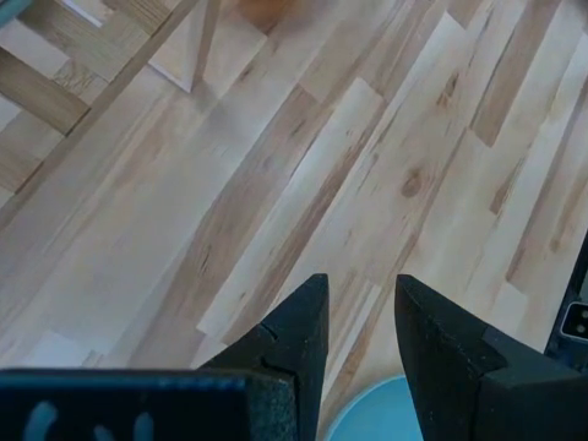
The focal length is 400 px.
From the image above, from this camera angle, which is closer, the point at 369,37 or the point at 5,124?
the point at 5,124

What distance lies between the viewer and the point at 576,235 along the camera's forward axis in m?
0.472

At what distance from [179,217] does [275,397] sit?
306mm

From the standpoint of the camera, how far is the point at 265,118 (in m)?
0.362

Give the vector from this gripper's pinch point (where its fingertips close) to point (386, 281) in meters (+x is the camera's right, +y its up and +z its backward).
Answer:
(0.071, -0.040, -0.276)

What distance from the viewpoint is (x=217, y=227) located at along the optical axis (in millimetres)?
341

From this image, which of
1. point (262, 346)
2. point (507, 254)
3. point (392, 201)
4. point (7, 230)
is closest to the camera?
point (262, 346)

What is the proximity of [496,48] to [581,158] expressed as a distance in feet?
0.613

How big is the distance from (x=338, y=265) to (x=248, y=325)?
3.86 inches

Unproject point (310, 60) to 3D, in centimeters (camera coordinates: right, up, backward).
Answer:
(1.6, 15.3, -38.1)

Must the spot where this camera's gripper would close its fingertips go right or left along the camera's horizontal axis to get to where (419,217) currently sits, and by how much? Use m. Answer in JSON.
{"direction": "right", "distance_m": 0.110}

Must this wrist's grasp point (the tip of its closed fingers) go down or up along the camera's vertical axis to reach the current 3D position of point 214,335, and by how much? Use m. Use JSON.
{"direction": "down", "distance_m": 0.074}

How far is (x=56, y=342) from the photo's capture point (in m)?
0.299

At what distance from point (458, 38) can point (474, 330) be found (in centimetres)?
46.5

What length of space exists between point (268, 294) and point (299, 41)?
239 millimetres

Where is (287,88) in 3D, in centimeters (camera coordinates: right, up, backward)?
(-0.6, 12.2, -37.1)

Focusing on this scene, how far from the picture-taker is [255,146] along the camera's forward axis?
357mm

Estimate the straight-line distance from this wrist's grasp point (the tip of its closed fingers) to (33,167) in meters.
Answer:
0.131

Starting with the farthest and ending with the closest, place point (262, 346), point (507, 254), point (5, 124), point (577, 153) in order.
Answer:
point (577, 153)
point (507, 254)
point (5, 124)
point (262, 346)

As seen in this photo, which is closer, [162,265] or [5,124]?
[5,124]

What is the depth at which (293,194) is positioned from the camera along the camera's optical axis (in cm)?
36.3

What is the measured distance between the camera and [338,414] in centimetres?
34.9

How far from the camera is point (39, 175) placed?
6.29 inches

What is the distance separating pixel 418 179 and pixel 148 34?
11.99 inches

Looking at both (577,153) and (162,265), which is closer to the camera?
(162,265)

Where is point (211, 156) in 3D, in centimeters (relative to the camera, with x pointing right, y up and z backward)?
(-6.9, 5.4, -34.5)

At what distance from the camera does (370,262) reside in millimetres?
380
